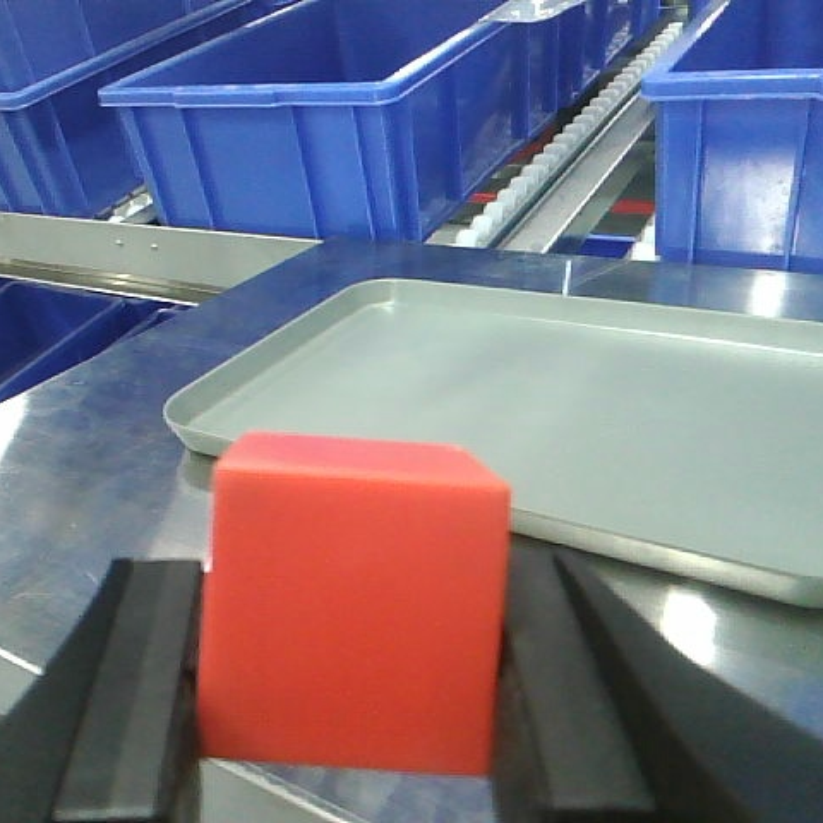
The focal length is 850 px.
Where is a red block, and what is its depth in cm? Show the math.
Pixel: (352, 590)
Edge pixels: (205, 592), (501, 613)
Apparent span = √((501 - 205)² + (613 - 592)²) = 297 px
Actual span ≈ 3.3 cm
Distance = focal length · actual span / apparent span = 850 · 3.3 / 297 = 9.4 cm
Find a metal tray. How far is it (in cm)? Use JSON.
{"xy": [684, 441], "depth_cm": 39.5}
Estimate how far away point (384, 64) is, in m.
1.117
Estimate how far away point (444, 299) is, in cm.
55.7
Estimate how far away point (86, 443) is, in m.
0.466
